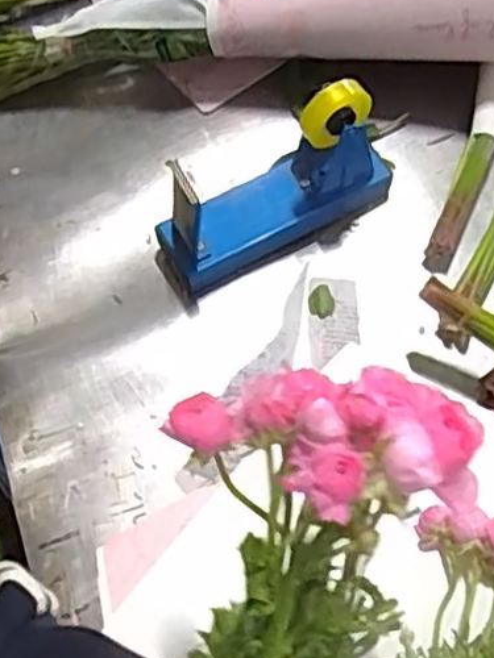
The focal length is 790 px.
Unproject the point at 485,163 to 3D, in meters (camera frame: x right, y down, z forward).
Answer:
(0.212, -0.148, 0.688)

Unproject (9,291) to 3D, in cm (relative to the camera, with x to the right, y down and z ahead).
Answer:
(-20.5, -3.4, 69.1)

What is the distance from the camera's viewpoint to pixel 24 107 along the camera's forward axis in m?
0.797

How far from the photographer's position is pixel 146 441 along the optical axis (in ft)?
2.050

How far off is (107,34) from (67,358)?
0.292m

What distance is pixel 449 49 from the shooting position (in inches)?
26.59

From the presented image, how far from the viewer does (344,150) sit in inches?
26.02

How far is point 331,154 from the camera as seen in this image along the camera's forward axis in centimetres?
66.6

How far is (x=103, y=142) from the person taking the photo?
0.746m

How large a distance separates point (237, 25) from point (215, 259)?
212mm

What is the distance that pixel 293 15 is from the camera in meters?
0.665

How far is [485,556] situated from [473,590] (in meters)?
0.031

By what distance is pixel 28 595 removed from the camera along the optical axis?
1.261ft

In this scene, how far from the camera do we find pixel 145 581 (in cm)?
58.0

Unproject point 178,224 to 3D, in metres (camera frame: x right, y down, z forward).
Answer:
(-0.057, -0.089, 0.660)
